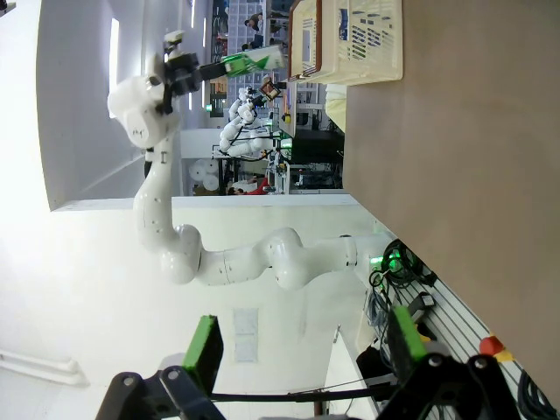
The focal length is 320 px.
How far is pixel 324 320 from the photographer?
220.1 cm

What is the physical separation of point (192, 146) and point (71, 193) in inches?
132.69

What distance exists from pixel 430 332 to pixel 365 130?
567mm

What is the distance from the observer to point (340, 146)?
9.345 feet

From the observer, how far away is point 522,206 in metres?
0.328

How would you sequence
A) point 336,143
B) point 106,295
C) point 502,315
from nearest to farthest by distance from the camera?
point 502,315 → point 106,295 → point 336,143

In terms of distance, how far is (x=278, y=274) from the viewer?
34.82 inches

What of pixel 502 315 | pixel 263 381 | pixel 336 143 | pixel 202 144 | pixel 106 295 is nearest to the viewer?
pixel 502 315

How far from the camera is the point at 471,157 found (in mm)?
428

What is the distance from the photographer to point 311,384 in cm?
241.9

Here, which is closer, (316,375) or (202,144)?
(316,375)

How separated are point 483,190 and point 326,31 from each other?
41.4 centimetres

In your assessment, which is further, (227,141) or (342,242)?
(227,141)

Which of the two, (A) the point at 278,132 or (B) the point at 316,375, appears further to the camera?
(A) the point at 278,132

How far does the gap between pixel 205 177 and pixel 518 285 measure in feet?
17.328

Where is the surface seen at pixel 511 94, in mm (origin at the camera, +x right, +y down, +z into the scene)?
(305, -165, 326)

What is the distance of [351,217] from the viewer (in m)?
1.952

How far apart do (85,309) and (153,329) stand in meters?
0.537

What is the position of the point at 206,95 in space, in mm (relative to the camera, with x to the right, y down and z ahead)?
(-1472, -2307, 5629)

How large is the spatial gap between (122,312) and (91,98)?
1753 mm

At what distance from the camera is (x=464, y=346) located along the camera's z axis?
576 millimetres

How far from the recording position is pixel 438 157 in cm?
51.8

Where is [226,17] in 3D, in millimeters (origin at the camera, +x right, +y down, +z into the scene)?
(-1095, -3768, 5097)
